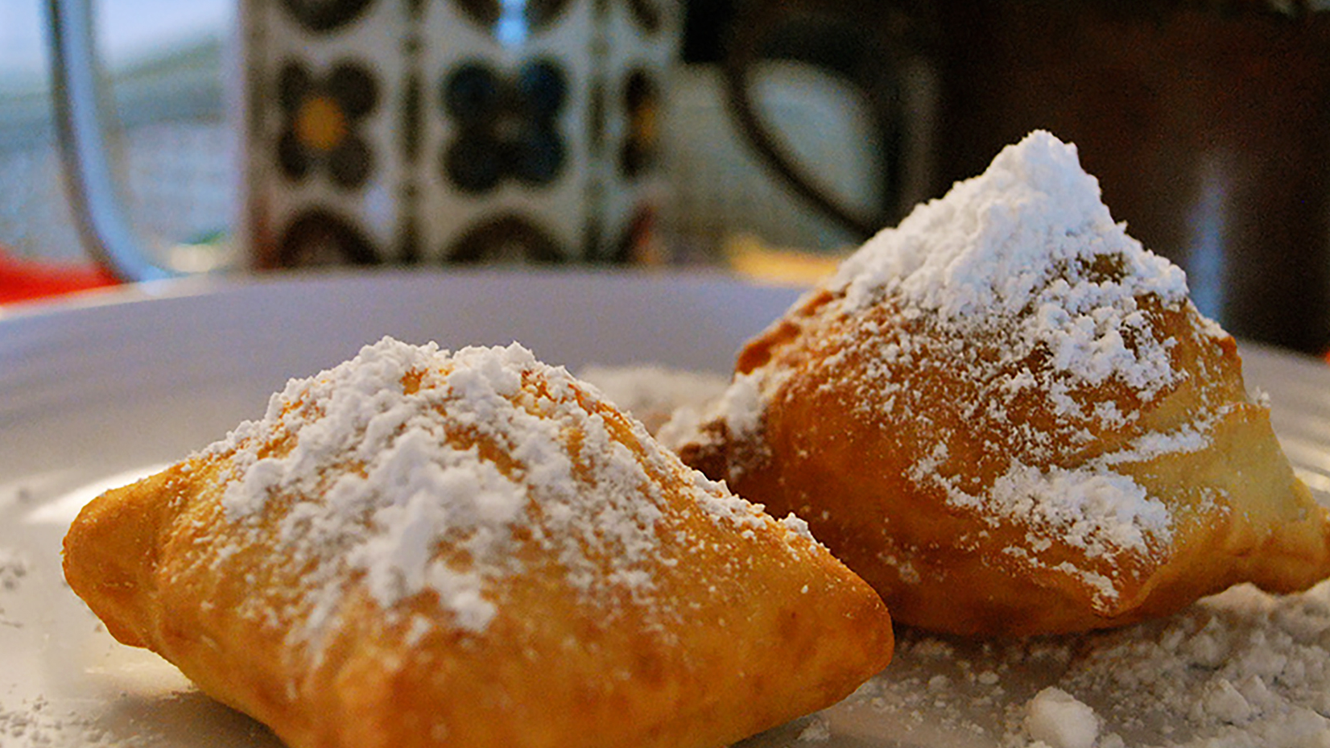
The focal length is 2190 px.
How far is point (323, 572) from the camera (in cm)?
23.0
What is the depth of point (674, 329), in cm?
34.9
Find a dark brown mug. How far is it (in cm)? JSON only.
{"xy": [1117, 90], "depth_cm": 34.3}
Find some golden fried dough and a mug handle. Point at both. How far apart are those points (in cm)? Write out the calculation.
Golden fried dough: at (475, 589), depth ≈ 22.5 cm
Mug handle: at (80, 37), depth ≈ 38.8 cm
Offset in the image plane ≈ 11.6 cm
Depth offset = 38.8 - 22.5 = 16.3 cm
Distance = √(offset in the image plane² + depth offset²) = √(11.6² + 16.3²) = 20.0 cm
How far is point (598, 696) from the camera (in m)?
0.224
